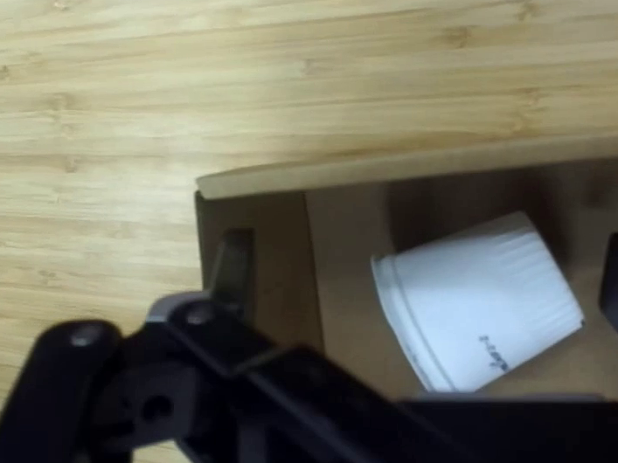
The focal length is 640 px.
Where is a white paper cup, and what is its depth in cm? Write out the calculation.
Location: (480, 307)
Opposite edges: (397, 338), (553, 256)
Size in the image = sqrt((553 - 397)**2 + (338 - 256)**2) = 176 px
Physical size ~ 4.7 cm
Distance = focal length * physical size / size in the image = 640 * 4.7 / 176 = 17.1 cm
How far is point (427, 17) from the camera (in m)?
0.209
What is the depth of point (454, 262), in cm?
17.4
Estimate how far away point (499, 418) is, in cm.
9.2
